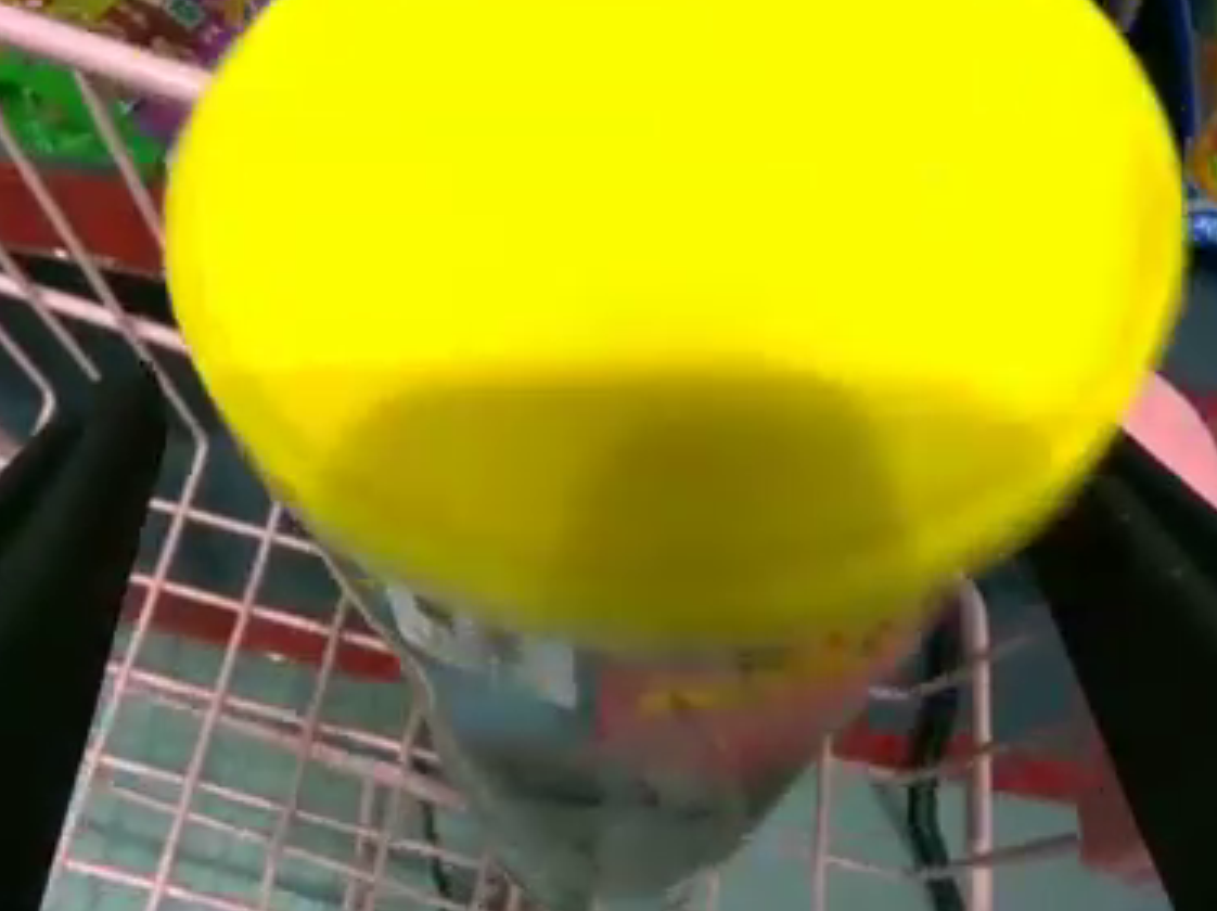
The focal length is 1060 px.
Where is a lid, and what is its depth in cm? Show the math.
Location: (668, 239)
Opposite edges: (164, 252), (1182, 252)
Size in pixels = 1182 − 164 = 1018 px
Actual size ≈ 6.5 cm
Depth = focal length × actual size / size in pixels = 1060 × 6.5 / 1018 = 6.8 cm
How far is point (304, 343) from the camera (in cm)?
6.3
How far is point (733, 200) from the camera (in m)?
0.066
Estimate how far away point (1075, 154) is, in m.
0.067
